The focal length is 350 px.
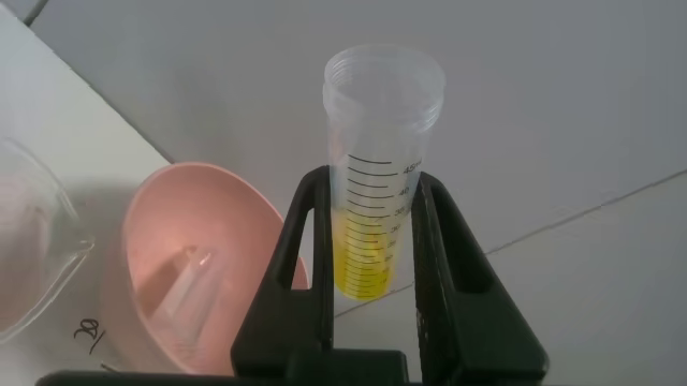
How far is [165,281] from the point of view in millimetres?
239

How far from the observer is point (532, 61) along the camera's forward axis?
0.253 meters

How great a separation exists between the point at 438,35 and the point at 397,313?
30.4 cm

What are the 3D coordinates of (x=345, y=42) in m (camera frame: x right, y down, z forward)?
(0.003, -0.112, 0.252)

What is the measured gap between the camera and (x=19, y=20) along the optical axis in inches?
10.04

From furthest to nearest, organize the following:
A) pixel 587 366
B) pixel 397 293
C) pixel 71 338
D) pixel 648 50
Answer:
pixel 587 366, pixel 397 293, pixel 648 50, pixel 71 338

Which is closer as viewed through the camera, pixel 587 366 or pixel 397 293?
pixel 397 293

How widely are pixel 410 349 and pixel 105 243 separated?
0.369m

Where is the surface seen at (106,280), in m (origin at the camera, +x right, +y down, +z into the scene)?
(-0.118, 0.042, 0.174)

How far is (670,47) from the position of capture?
0.795 ft

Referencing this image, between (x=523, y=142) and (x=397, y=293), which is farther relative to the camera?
(x=397, y=293)

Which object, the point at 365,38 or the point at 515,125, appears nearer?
the point at 365,38

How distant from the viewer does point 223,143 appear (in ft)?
0.988

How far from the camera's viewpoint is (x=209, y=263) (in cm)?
26.5

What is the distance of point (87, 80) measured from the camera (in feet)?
0.909

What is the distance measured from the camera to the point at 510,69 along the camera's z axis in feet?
0.842

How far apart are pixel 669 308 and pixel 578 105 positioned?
0.284 m

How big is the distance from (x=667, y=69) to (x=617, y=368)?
0.382m

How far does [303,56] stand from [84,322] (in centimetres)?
22.3

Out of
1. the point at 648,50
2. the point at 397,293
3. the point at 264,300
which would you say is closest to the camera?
the point at 264,300

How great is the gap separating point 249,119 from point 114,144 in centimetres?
10.7

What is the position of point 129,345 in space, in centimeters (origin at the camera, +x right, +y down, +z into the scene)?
(-10.5, 7.4, 17.1)

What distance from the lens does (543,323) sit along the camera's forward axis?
406 mm
